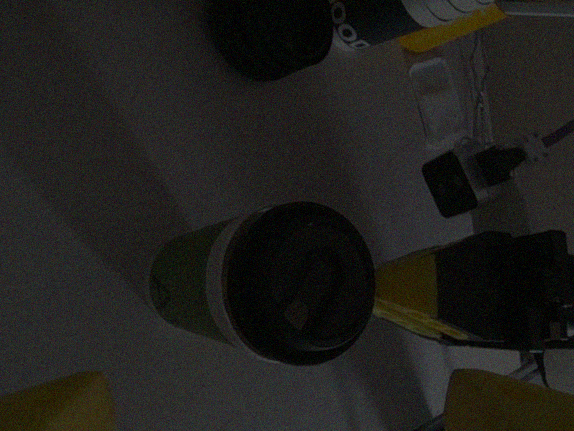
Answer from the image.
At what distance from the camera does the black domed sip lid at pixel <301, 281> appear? 24.7 centimeters
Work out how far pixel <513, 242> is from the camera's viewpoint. 29.1 centimeters
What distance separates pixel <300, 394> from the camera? 42.0 centimeters
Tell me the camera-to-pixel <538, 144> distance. 31.0 centimeters
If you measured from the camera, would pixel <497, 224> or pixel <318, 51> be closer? Pixel <497, 224>
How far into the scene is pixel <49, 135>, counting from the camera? 30.0 centimeters
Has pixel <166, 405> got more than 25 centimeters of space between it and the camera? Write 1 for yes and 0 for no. 1
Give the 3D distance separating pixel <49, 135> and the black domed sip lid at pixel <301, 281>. 18.4 centimeters
